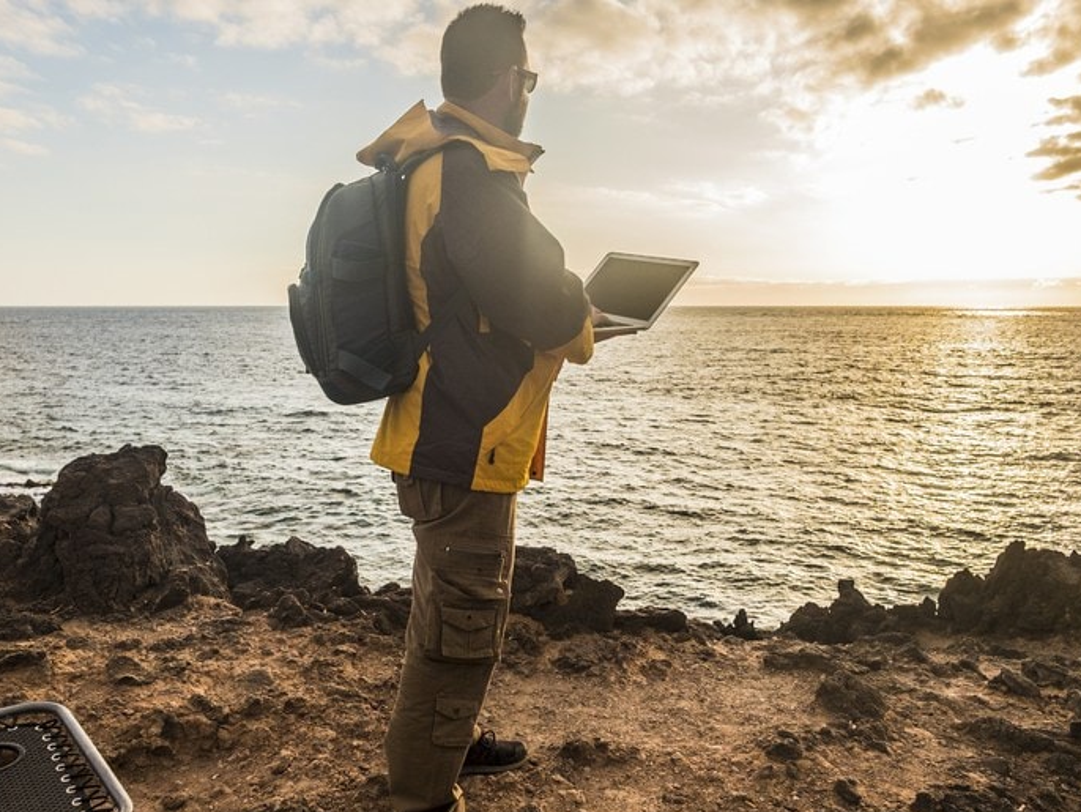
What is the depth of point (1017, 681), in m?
5.117
